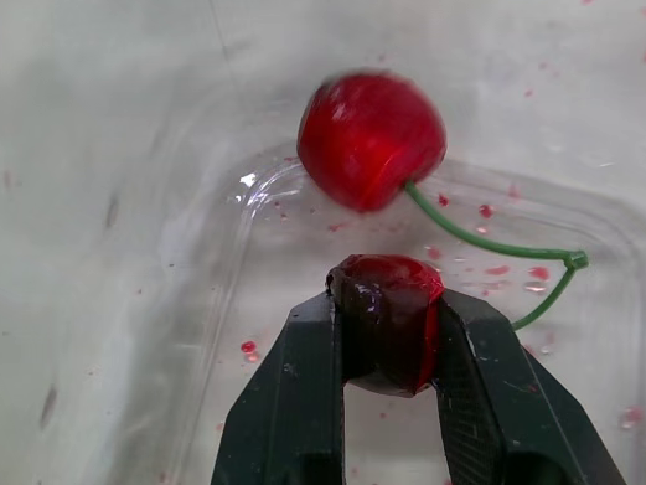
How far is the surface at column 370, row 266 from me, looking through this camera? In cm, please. 9.1 centimetres
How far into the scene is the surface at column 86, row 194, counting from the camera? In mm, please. 133 millimetres
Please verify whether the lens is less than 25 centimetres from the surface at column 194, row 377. yes
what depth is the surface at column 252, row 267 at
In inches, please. 5.0 inches
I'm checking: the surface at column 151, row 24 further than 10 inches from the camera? no
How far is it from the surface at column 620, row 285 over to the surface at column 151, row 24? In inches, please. 5.8 inches
